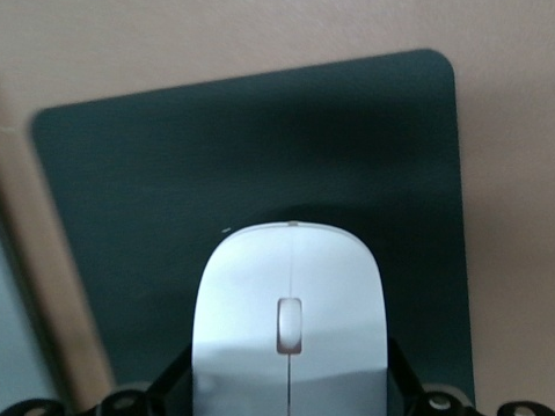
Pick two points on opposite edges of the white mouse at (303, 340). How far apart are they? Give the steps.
Actual span ≈ 5.5 cm
Edges: (192, 340), (386, 340)
Span in the image = 386 - 192 = 194 px
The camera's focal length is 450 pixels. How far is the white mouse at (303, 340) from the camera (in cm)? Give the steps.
Depth = focal length × actual span / span in the image = 450 × 5.5 / 194 = 12.8 cm
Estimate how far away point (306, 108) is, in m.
0.169
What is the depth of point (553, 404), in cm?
20.6
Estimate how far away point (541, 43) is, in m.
0.160
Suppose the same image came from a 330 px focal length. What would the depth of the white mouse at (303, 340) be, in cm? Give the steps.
Depth = focal length × actual span / span in the image = 330 × 5.5 / 194 = 9.4 cm
